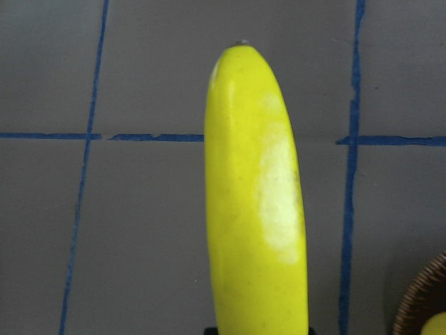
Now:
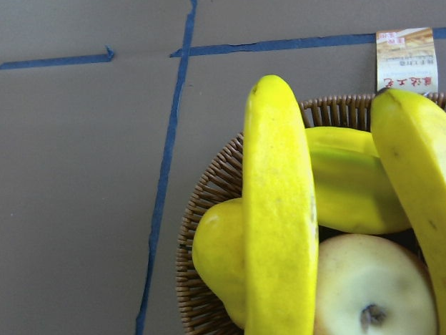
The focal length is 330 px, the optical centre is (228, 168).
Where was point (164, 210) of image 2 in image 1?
[349, 294]
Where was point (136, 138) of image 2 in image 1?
[311, 223]
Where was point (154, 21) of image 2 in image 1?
[314, 105]
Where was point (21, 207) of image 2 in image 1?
[203, 278]
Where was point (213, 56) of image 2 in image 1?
[385, 147]
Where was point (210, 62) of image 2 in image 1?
[382, 153]
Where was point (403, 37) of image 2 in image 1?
out of view
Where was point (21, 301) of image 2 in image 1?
out of view
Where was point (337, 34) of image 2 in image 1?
out of view
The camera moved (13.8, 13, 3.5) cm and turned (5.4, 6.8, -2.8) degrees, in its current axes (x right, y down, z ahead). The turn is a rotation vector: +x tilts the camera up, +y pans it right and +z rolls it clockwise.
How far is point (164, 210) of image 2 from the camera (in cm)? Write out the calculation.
Same point in image 1: (349, 294)
Lens distortion: small
Corrected for the turn = (349, 294) rotated by (-5.4, -6.8, 2.8) degrees = (303, 331)
Shift in x = 303 − 164 = 139 px
Pixels from centre = 303 − 228 = 75 px
Depth = (focal length × move right − pixels from centre × move ahead) ÷ shift = (330 × 13.8 − 75 × 3.5) ÷ 139 = (4554 − 262.5) ÷ 139 = 4291.5 ÷ 139 = 30.9 cm
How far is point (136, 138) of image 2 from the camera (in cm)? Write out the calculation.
Same point in image 1: (311, 223)
Lens distortion: small
Corrected for the turn = (311, 223) rotated by (-5.4, -6.8, 2.8) degrees = (268, 257)
Shift in x = 268 − 136 = 132 px
Pixels from centre = 268 − 228 = 40 px
Depth = (focal length × move right − pixels from centre × move ahead) ÷ shift = (330 × 13.8 − 40 × 3.5) ÷ 132 = (4554 − 140) ÷ 132 = 4414 ÷ 132 = 33.4 cm
